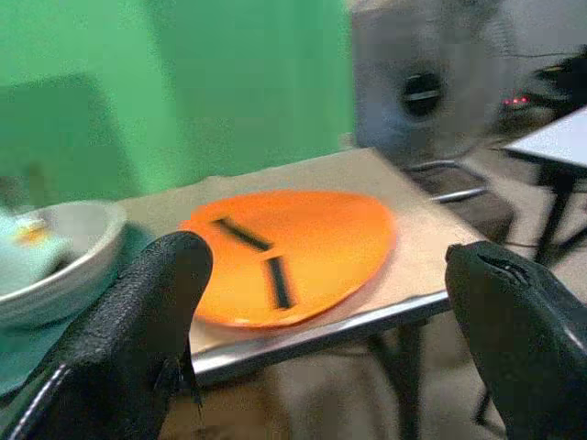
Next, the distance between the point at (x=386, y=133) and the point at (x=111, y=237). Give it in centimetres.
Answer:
69.7 centimetres
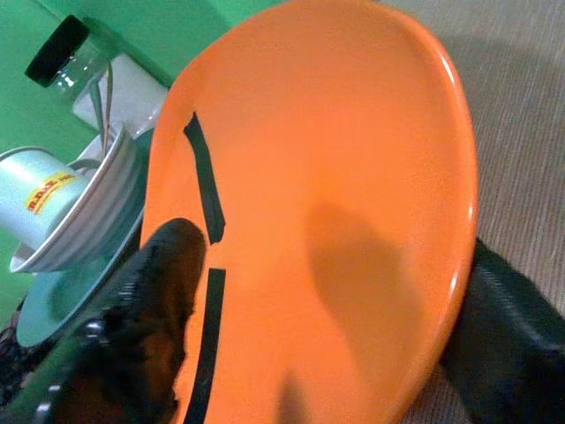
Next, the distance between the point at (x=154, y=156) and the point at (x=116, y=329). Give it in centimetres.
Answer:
19.2 centimetres
